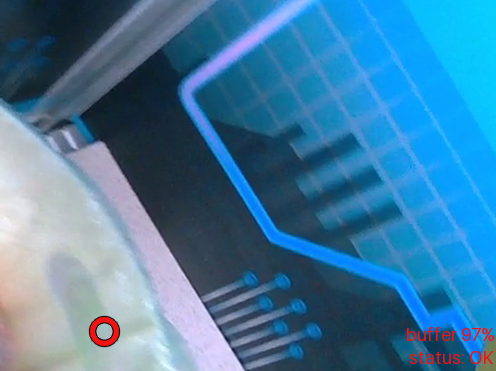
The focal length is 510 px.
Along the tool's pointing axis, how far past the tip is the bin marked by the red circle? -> approx. 0.102 m
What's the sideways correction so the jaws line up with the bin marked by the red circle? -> left by 0.053 m
